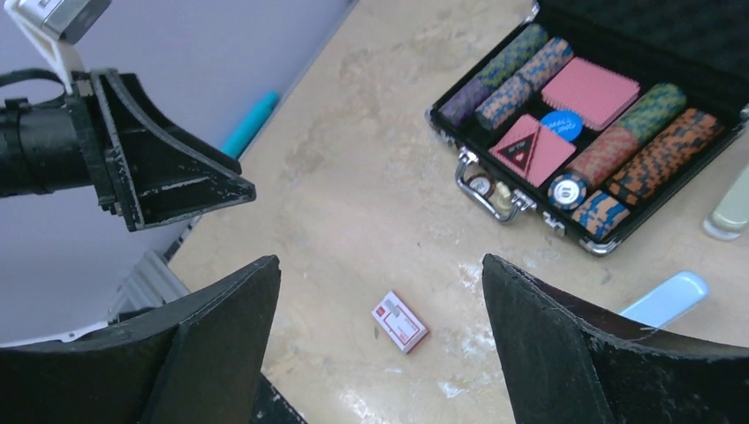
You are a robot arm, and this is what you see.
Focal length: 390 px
1. Work out how far the red-and-white box is from the camera's viewpoint. Report lengths in millimeters. A rough figure will do.
474 millimeters
2. Please estimate the real-world length of the red-and-white box, taking its longest visible dimension. Report lengths in millimeters. A rough figure will do.
69 millimeters
3. How wide is the red-and-white box, for grasping purposes, in millimeters? A rough figure will do.
39 millimeters
4. In the actual world, the poker chip at 568,189 is how far from the red-and-white box at 394,315, in millimeters? A rough figure will do.
251 millimeters
